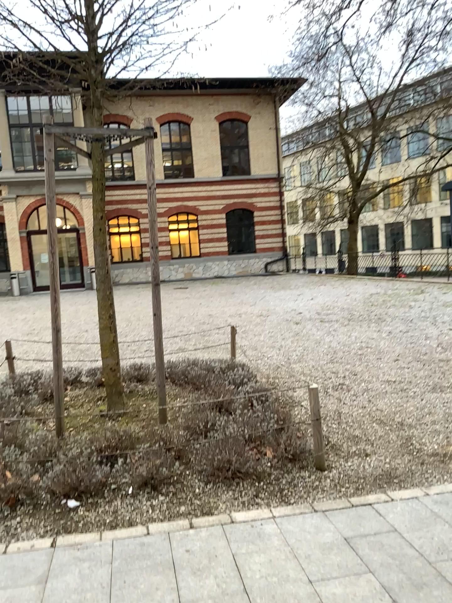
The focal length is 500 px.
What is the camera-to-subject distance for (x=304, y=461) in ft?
11.7

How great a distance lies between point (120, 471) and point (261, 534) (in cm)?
111

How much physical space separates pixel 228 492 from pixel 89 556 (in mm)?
972

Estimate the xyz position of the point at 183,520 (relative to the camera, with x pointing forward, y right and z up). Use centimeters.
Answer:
(289, -24, -131)

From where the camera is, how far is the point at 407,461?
3.52 meters

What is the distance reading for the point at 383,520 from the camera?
2.77 meters

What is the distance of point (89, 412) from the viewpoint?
425cm

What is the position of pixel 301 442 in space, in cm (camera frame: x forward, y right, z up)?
(370, 57, -110)

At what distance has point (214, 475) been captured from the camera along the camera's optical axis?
3.43 m

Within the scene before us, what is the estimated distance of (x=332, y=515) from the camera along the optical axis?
285 centimetres

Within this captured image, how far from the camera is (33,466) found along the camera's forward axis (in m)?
3.35

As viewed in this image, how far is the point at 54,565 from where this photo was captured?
2.47 m

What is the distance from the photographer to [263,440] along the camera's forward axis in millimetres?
3742

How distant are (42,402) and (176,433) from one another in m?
1.39

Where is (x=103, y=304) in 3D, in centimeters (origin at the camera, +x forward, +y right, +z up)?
(442, -108, -8)
